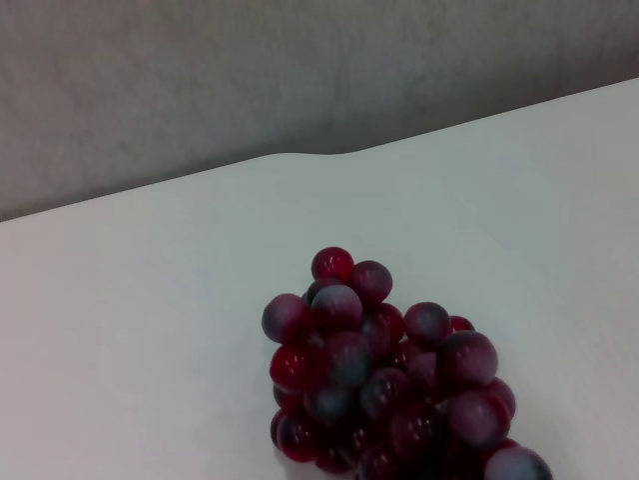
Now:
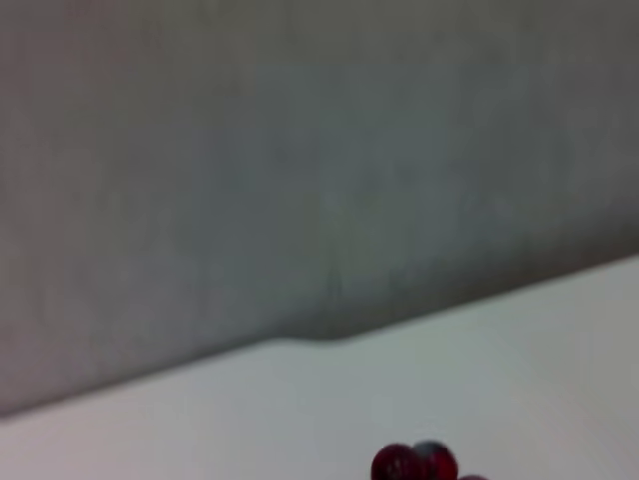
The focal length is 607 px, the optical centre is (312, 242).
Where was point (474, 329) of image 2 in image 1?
[502, 140]
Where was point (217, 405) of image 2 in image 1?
[216, 215]
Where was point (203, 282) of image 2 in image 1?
[197, 82]
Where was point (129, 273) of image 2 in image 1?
[112, 64]
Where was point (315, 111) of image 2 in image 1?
out of view
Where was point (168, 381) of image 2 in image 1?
[163, 193]
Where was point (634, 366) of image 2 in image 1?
out of view
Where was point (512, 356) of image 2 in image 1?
[544, 165]
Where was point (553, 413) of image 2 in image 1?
[588, 218]
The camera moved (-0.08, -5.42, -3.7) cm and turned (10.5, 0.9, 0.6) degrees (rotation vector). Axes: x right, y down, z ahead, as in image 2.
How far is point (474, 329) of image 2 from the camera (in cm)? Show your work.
In image 1: (502, 140)
Lens distortion: small
With the camera's turn undone = (502, 140) rotated by (-10.5, -0.9, -0.6) degrees = (489, 251)
Shift in y = 251 - 329 = -78 px
Pixels from centre = 251 - 242 = 9 px
Depth = (focal length * move down - pixels from centre * move ahead) / shift = (607 * (-5.42) - 9 * (-3.7)) / (-78) = (-3289.94 - (-33.3)) / (-78) = -3256.64 / (-78) = 41.8 cm
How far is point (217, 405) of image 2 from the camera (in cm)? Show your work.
In image 1: (216, 215)
Lens distortion: small
With the camera's turn undone = (216, 215) rotated by (-10.5, -0.9, -0.6) degrees = (206, 328)
Shift in y = 328 - 405 = -77 px
Pixels from centre = 328 - 242 = 86 px
Depth = (focal length * move down - pixels from centre * move ahead) / shift = (607 * (-5.42) - 86 * (-3.7)) / (-77) = (-3289.94 - (-318.2)) / (-77) = -2971.74 / (-77) = 38.6 cm
